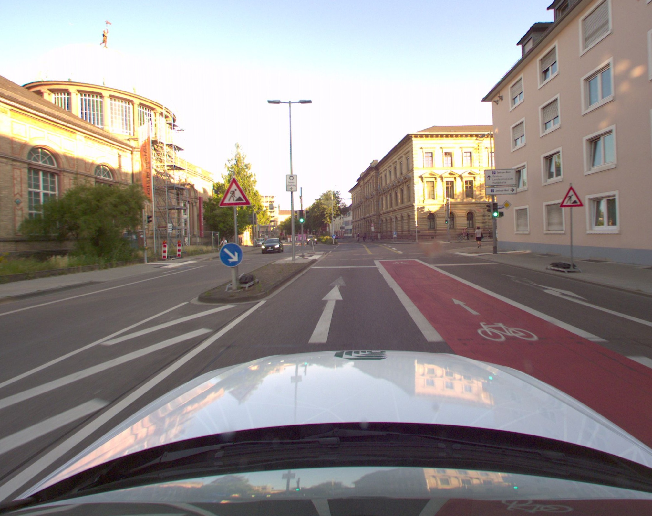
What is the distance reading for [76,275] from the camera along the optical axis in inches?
642

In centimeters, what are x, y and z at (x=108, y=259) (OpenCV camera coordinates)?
(-1264, 0, 1995)

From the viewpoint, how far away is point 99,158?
86.0 feet

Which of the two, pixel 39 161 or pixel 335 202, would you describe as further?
pixel 335 202

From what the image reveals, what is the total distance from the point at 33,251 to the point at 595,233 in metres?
31.0

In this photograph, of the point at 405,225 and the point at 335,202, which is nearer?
the point at 405,225

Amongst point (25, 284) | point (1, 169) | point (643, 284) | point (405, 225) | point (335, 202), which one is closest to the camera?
point (643, 284)

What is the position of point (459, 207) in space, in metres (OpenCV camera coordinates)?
(20.84, -7.77, 46.13)

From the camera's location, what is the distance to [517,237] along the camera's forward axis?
19132 millimetres

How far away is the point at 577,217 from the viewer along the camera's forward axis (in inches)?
535

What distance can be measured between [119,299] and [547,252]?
19096mm

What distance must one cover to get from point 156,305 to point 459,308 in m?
6.69

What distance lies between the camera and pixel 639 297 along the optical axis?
6483 mm

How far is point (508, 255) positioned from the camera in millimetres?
16344

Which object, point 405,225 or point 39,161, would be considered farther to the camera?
point 405,225

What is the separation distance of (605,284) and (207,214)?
1562 inches

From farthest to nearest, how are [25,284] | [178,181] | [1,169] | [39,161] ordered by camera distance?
[178,181], [39,161], [1,169], [25,284]

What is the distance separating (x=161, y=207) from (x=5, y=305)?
2256cm

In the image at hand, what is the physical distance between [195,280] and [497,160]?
20.9 m

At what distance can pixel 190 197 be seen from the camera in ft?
129

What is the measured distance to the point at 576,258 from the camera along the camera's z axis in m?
13.5

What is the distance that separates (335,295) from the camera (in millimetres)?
7879

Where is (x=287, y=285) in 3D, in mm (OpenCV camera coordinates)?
(-1072, 788, 9463)
